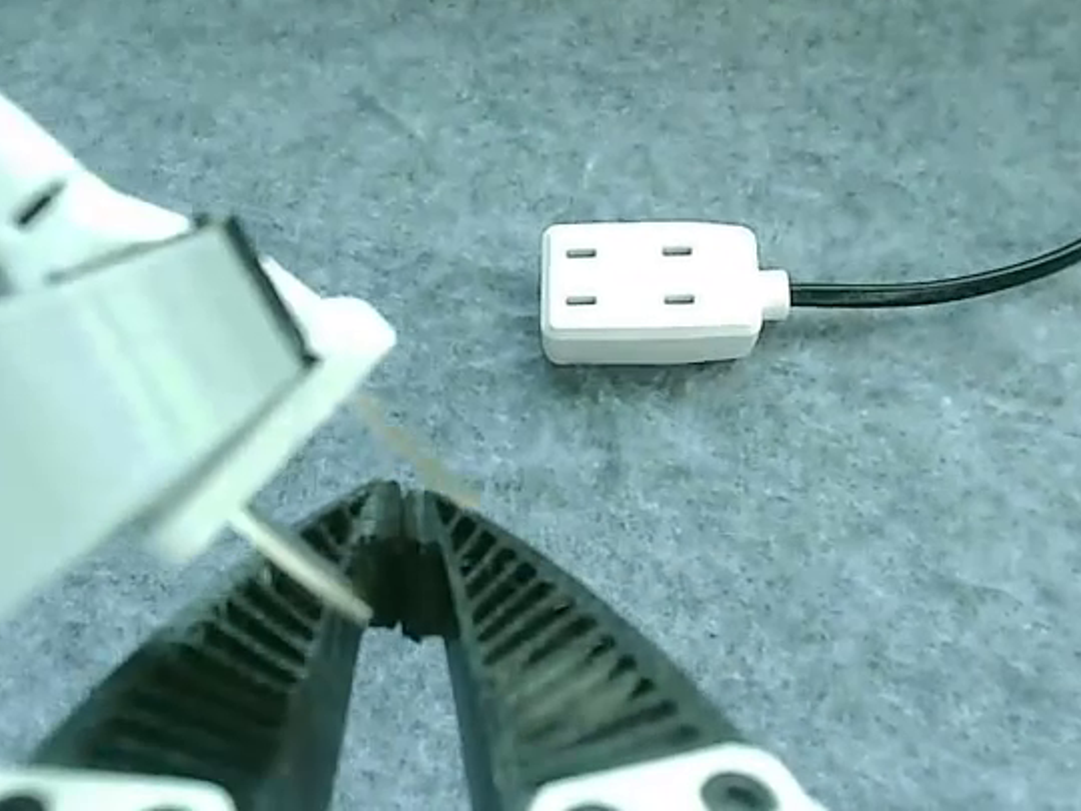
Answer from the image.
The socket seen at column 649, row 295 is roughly 33 mm across.
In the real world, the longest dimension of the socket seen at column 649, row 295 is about 57 mm.
